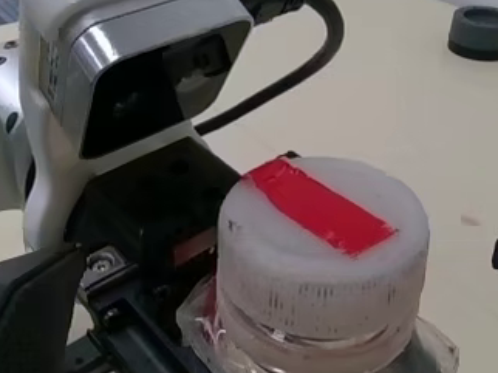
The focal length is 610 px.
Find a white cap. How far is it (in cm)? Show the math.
Location: (319, 313)
Edge pixels: (218, 270), (424, 270)
Size in pixels = 424 - 218 = 206 px
Actual size ≈ 4.0 cm
Distance from the camera = focal length · actual size / size in pixels = 610 · 4.0 / 206 = 11.8 cm
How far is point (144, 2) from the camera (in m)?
0.13
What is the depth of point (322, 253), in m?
0.11
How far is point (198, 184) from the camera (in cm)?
17.6
